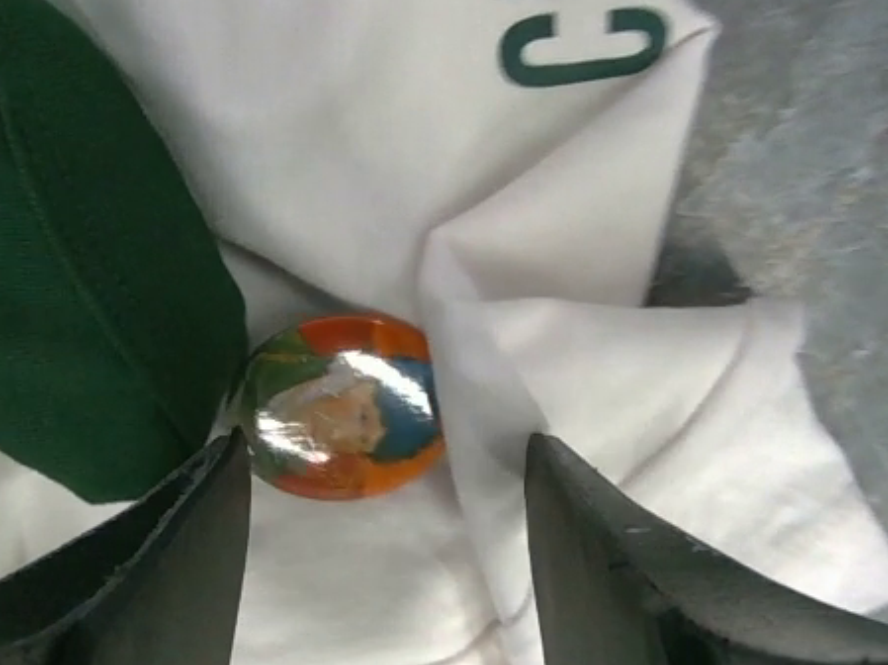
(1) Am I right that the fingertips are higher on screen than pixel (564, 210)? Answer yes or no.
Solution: No.
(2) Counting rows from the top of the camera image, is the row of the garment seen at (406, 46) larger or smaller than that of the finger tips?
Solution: Smaller.
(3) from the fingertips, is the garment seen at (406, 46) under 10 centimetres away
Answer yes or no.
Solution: Yes.
